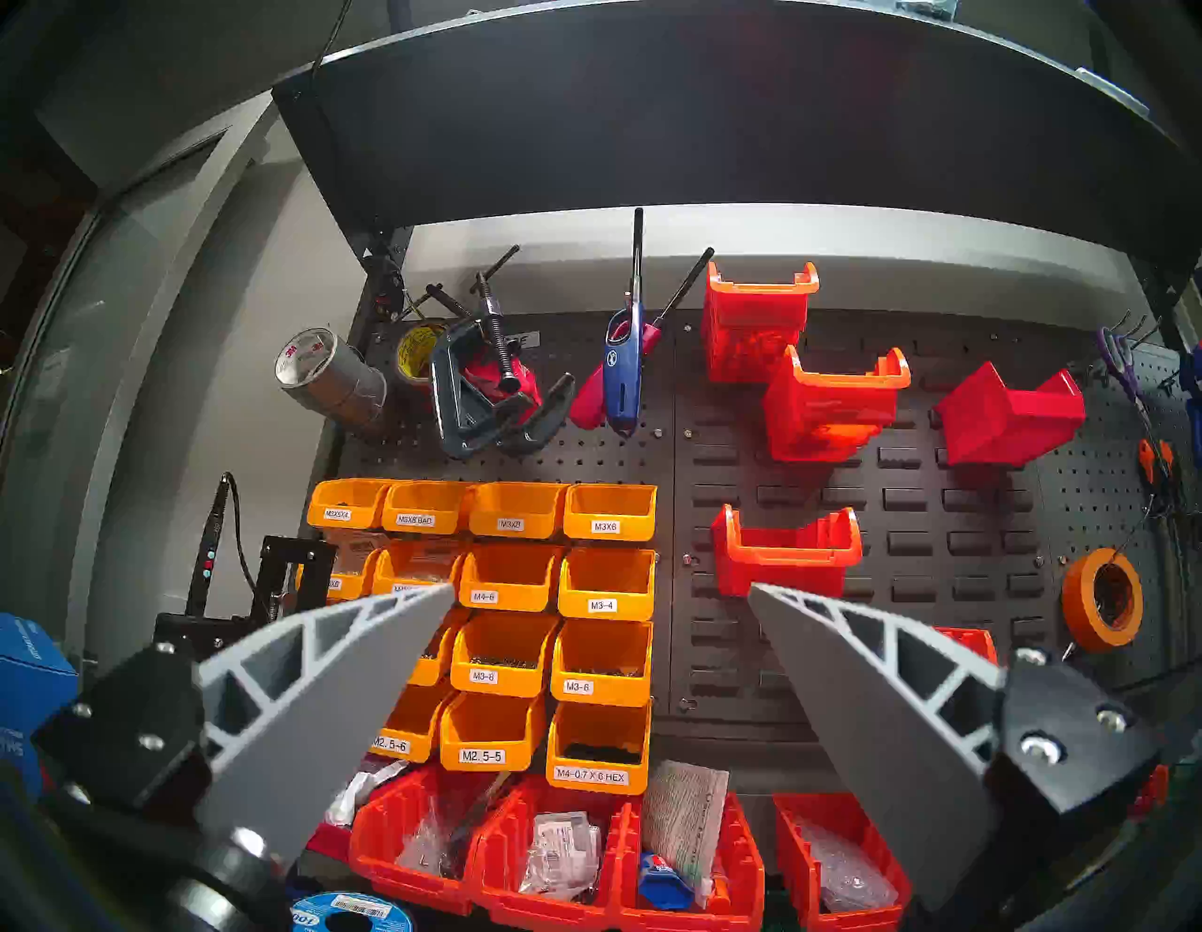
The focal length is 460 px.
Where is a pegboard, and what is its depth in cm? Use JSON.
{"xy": [966, 548], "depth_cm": 46.8}
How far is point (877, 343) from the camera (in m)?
0.556
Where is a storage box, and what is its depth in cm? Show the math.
Pixel: (603, 580)
Edge pixels: (604, 617), (609, 548)
Apparent size = √((609 - 604)² + (617 - 548)²) = 69 px
Actual size ≈ 7.0 cm
Depth = focal length × actual size / apparent size = 460 × 7.0 / 69 = 46.7 cm
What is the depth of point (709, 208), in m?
0.793
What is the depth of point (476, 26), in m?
0.409
